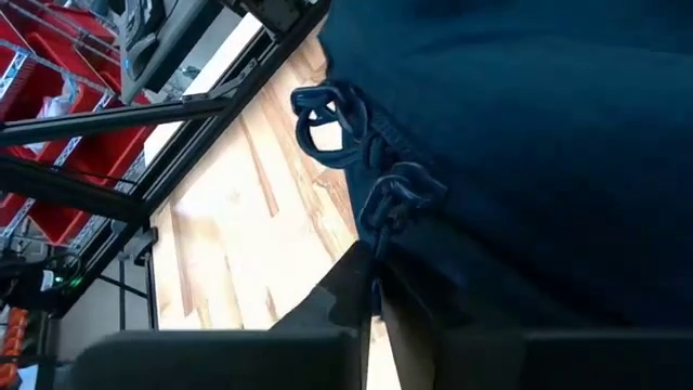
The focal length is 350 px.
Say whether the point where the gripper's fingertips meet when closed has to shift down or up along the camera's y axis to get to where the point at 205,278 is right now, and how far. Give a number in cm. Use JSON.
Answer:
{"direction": "down", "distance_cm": 7.7}

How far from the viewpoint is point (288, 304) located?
1.039 ft

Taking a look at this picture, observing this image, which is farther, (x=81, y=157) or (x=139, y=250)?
(x=81, y=157)

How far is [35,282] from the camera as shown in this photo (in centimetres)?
57.4

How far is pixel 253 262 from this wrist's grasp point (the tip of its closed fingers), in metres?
0.280

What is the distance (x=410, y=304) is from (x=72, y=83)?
2293 millimetres

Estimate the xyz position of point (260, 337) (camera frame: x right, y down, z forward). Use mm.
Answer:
(-8, 14, 35)

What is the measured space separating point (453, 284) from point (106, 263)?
0.663m

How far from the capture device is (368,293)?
74 mm

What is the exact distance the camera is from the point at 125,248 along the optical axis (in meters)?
0.557

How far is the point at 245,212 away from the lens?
40.1cm

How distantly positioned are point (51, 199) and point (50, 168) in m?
0.041

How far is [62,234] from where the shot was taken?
2.200m

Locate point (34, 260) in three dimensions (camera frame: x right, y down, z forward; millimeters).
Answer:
(-520, 108, 586)

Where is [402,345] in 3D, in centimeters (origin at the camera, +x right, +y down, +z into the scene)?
(1.3, 3.4, 8.1)

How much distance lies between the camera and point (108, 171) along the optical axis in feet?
6.971

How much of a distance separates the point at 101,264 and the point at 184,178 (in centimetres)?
22.9

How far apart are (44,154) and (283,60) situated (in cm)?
207.3

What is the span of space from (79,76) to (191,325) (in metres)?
1.999

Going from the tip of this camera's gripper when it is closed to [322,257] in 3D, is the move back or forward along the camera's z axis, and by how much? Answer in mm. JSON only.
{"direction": "forward", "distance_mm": 203}

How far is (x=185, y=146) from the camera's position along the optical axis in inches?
20.22

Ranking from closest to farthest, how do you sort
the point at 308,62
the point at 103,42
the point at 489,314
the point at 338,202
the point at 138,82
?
the point at 489,314, the point at 338,202, the point at 308,62, the point at 138,82, the point at 103,42

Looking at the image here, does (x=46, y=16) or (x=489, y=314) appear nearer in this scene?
(x=489, y=314)

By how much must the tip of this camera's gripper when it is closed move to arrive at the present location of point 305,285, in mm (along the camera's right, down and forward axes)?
(-44, 60, 203)

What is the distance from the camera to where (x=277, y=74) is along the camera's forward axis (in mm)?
457

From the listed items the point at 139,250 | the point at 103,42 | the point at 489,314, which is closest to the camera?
the point at 489,314

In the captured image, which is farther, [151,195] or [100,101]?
[100,101]
